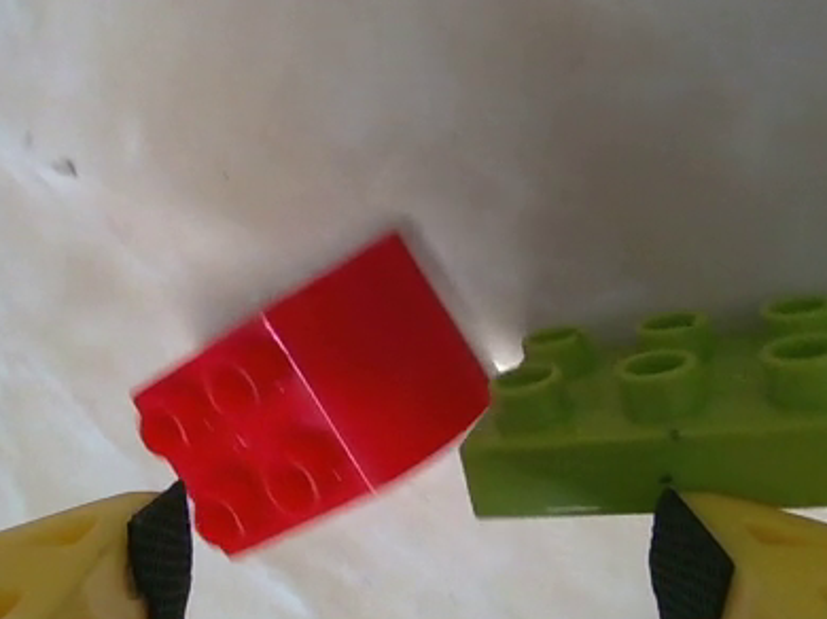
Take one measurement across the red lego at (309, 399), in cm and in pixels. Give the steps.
Real span ≈ 3.0 cm
Edges: (257, 314), (367, 492)
Span in pixels = √((367 − 257)² + (492 − 314)²) = 209 px
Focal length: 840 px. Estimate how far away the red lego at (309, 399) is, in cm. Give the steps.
Depth = focal length × real span ÷ span in pixels = 840 × 3.0 ÷ 209 = 12.1 cm
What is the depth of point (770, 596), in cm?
6.6
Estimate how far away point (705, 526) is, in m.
0.080
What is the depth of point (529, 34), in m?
0.118
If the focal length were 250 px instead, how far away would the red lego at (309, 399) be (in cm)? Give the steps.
Depth = focal length × real span ÷ span in pixels = 250 × 3.0 ÷ 209 = 3.6 cm
